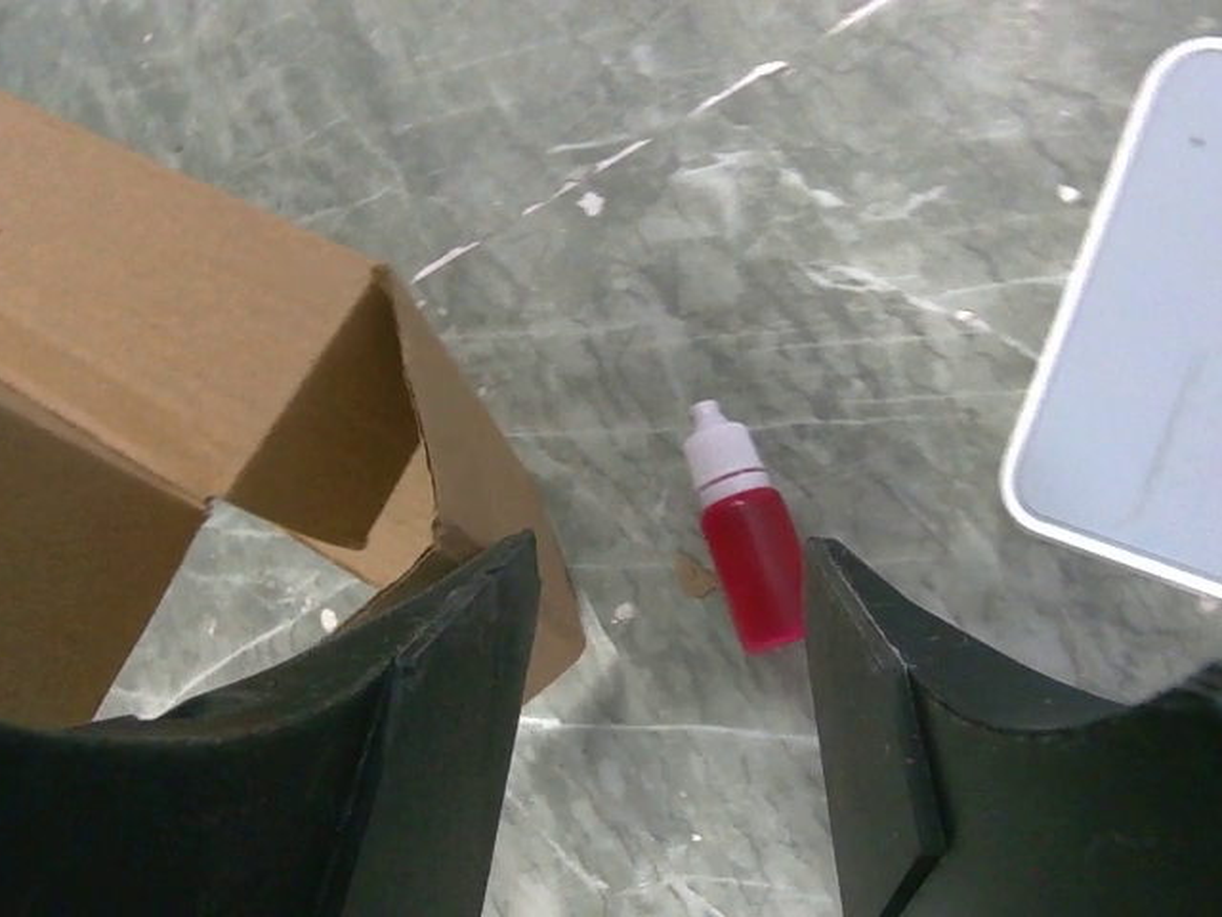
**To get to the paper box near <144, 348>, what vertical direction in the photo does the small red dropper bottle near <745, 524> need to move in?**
up

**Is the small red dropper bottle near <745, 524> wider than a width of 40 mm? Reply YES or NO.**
NO

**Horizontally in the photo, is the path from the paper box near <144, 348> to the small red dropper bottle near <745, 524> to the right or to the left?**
right

